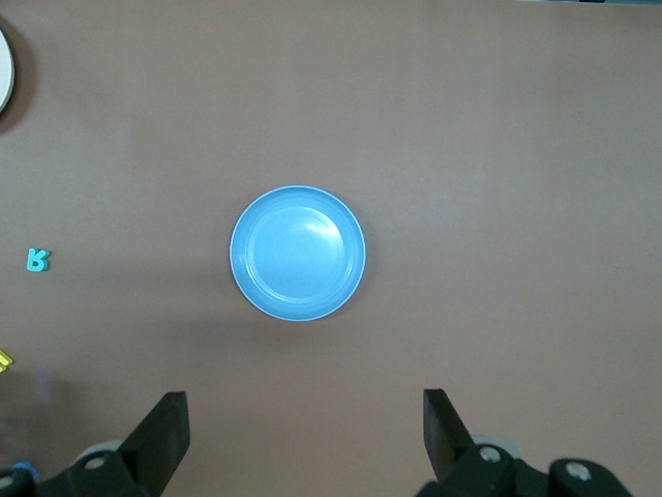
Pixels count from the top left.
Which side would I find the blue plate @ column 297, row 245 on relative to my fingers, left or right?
Left
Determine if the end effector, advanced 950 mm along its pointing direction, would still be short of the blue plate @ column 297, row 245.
No
